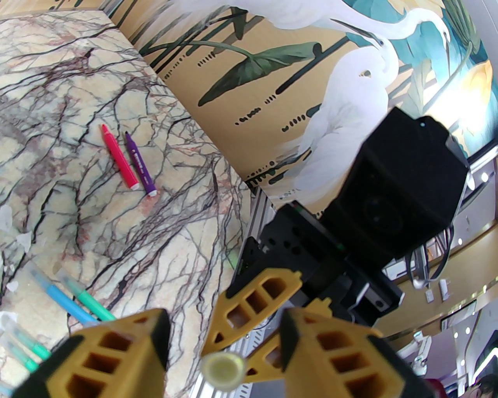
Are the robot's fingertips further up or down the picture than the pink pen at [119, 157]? down
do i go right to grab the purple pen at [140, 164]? no
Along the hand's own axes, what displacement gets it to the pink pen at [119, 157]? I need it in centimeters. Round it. left: 15, down: 4, forward: 30
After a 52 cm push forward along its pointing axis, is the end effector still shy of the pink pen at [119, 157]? no
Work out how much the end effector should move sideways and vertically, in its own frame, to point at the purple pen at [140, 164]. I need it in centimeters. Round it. left: 12, down: 6
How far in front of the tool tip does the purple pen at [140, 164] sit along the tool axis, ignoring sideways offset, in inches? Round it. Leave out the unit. 13
